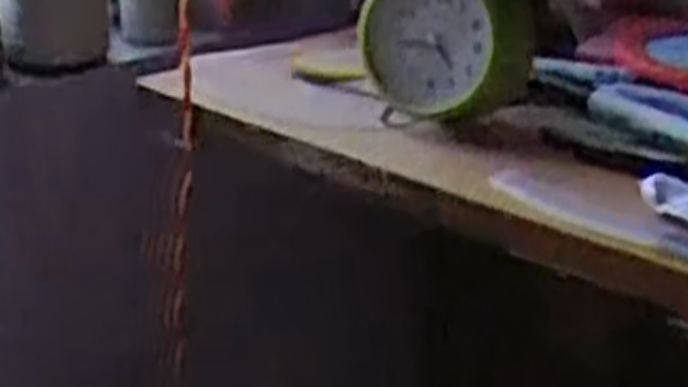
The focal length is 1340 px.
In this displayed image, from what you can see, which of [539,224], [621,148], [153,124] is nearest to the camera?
[539,224]

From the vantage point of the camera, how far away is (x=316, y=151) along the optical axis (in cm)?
70.0

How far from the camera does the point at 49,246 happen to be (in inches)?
31.44

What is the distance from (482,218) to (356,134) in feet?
0.311

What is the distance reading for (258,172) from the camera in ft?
2.415

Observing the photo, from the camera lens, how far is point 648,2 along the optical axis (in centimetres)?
86.4

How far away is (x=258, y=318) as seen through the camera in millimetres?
832

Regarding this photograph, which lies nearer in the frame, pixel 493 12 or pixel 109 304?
pixel 493 12

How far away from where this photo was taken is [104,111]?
0.781m

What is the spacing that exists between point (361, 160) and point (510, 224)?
109 mm

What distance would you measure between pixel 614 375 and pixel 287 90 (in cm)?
37.4

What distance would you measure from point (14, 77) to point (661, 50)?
38.3 centimetres

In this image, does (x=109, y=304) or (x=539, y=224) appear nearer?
(x=539, y=224)

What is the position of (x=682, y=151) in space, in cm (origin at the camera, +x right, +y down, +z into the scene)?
(16.7, -2.1, 65.4)

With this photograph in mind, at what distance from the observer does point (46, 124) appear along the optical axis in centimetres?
79.0

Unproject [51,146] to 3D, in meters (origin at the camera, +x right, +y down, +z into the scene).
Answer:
(-0.167, -0.026, 0.784)

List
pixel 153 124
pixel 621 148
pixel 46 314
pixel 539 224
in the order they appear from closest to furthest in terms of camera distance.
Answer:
1. pixel 539 224
2. pixel 621 148
3. pixel 153 124
4. pixel 46 314

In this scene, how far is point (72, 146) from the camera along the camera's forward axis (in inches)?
30.84

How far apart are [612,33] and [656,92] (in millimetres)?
100

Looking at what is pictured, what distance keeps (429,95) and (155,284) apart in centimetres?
22.4

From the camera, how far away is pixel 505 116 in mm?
709

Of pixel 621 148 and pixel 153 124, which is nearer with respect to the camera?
pixel 621 148

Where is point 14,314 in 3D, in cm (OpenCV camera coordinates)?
(-20.1, 7.4, 83.6)
